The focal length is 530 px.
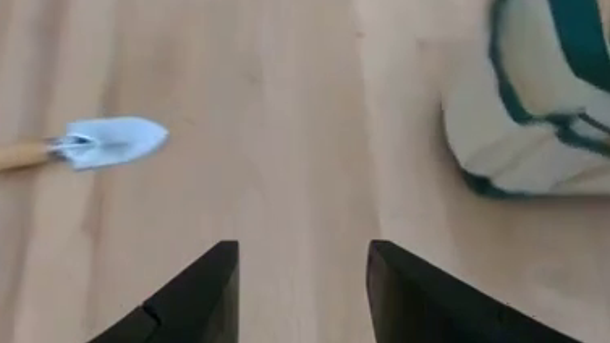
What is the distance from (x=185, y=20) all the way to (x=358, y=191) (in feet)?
0.645

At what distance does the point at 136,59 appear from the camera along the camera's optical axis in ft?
1.295

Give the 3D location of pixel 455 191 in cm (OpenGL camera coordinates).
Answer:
(10.4, -1.4, -37.8)

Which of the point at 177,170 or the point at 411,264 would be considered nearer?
the point at 411,264

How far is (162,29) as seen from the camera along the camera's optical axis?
0.408 metres

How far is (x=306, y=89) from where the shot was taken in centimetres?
39.9

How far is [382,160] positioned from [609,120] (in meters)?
0.146

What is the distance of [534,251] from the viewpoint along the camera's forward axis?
367mm

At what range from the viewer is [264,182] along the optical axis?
36.4cm

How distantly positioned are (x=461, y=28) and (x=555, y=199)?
0.507 ft

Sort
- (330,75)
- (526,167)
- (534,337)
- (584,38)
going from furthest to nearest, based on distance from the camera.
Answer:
(330,75) > (526,167) > (584,38) > (534,337)

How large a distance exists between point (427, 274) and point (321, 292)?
0.843 ft

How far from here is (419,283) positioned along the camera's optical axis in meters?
0.083

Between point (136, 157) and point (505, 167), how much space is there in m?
0.245

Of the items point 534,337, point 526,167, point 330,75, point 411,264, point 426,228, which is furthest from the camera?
point 330,75

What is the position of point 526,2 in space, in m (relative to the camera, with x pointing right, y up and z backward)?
(0.119, 0.092, -0.295)

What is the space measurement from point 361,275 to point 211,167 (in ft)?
0.414

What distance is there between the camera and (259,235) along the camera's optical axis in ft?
1.144

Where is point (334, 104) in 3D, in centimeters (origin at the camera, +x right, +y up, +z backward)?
(2.1, 5.0, -39.6)

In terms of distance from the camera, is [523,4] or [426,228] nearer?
[523,4]

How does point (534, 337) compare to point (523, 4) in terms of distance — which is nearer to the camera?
point (534, 337)

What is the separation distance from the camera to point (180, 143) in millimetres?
369

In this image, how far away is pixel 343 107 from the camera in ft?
1.299
